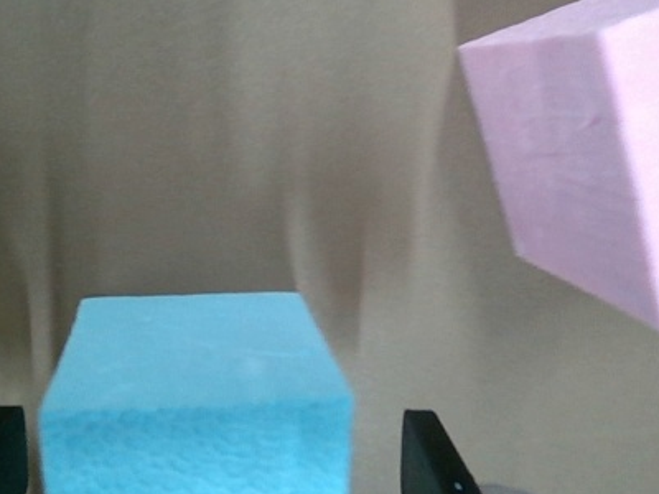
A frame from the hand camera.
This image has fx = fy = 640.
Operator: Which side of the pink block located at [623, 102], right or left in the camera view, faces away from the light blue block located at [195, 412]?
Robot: right
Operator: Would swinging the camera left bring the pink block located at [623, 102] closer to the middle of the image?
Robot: no
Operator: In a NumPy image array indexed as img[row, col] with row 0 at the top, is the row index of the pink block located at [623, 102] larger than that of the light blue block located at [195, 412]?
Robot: no
